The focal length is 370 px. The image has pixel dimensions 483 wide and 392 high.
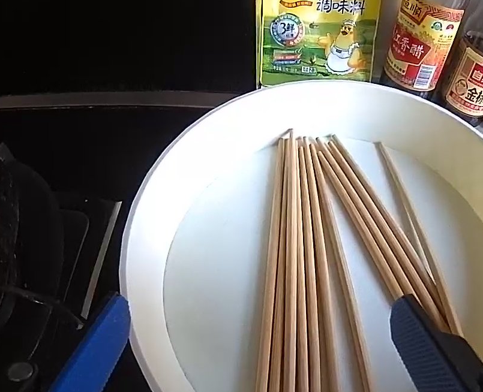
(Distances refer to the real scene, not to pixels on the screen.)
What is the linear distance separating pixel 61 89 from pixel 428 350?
0.451 meters

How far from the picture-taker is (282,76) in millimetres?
390

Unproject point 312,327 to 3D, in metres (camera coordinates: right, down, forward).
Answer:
(0.045, 0.085, 0.225)

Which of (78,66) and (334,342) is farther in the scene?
(78,66)

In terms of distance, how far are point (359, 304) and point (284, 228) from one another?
0.255 ft

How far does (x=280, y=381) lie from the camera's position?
0.208m

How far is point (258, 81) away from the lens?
0.381 meters

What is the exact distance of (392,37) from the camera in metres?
0.331

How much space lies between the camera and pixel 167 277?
0.252 m

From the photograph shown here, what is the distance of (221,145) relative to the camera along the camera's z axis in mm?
285

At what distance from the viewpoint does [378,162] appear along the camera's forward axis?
0.303 m

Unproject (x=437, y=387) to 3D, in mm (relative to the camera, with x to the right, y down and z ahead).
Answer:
(47, 47, 72)

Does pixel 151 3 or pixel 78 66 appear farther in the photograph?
pixel 78 66

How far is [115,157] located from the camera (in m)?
0.348

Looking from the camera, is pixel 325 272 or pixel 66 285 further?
pixel 66 285

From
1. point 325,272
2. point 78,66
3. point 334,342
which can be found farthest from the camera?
point 78,66

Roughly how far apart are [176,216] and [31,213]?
0.121 meters

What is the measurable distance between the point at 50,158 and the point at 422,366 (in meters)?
0.378

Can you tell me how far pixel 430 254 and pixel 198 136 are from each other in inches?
7.69

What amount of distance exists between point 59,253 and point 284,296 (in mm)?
163

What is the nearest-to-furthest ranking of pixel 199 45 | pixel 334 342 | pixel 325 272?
1. pixel 334 342
2. pixel 325 272
3. pixel 199 45

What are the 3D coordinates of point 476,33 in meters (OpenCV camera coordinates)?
(0.232, -0.164, 0.287)

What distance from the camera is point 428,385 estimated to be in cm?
7.7
